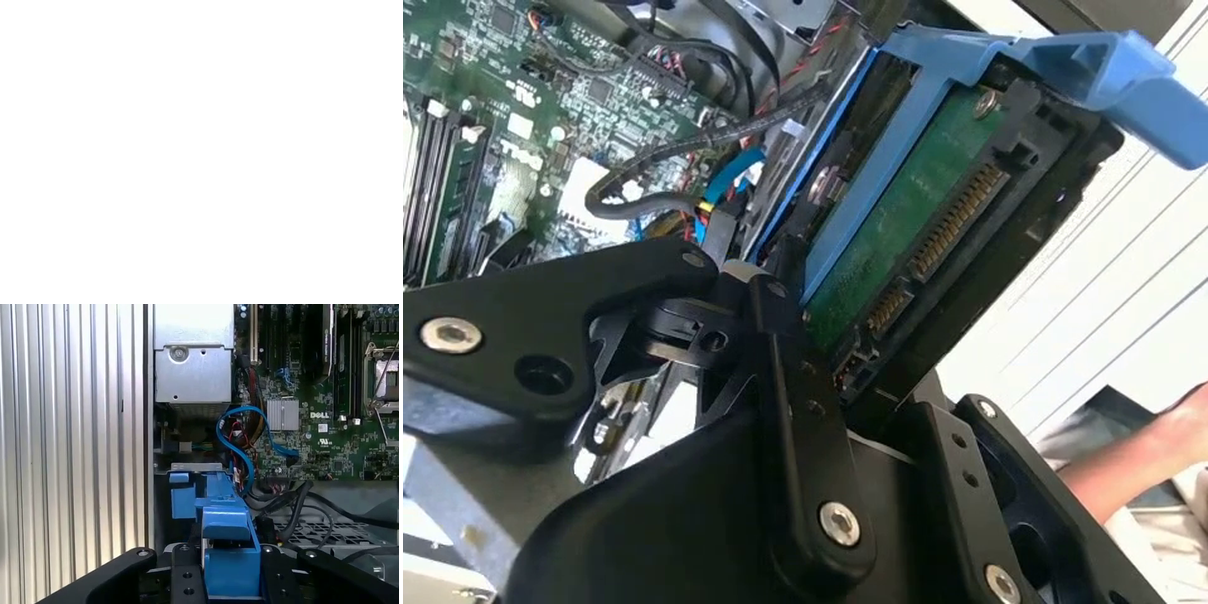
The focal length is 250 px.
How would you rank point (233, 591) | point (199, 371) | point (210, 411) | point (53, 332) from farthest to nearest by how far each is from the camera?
point (53, 332), point (210, 411), point (199, 371), point (233, 591)

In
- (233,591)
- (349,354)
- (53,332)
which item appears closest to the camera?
(233,591)

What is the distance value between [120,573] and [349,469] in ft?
1.18

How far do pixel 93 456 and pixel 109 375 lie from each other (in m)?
0.12

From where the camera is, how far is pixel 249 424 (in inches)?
11.60

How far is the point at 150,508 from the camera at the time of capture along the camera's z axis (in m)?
0.20

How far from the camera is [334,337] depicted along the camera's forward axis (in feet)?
0.90

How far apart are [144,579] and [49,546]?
0.35 m

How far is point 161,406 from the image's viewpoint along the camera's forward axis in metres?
0.22

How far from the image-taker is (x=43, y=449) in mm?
371

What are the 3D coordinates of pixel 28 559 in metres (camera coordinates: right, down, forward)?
(-0.260, 0.156, 0.373)

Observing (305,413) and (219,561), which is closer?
(219,561)

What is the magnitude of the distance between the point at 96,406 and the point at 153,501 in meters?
0.23

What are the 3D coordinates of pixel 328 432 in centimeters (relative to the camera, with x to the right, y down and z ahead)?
(18.4, -3.5, 34.8)

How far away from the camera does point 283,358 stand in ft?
1.12

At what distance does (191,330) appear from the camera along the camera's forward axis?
20.0 cm

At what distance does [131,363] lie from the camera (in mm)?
368

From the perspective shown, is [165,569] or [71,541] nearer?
[165,569]

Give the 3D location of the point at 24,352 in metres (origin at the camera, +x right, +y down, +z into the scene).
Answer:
(-0.263, -0.158, 0.367)

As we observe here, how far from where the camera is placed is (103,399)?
0.37 metres

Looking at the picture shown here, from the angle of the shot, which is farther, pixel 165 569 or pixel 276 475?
pixel 276 475

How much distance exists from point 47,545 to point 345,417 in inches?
18.50

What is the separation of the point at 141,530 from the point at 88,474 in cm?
11.5
